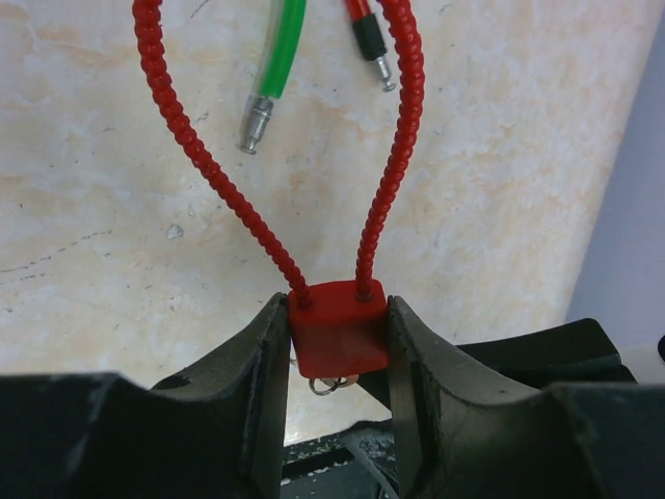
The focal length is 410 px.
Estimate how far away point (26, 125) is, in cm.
17.7
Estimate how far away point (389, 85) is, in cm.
28.9
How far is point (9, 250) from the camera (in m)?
0.185
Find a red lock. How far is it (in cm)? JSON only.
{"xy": [340, 333], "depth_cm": 13.2}
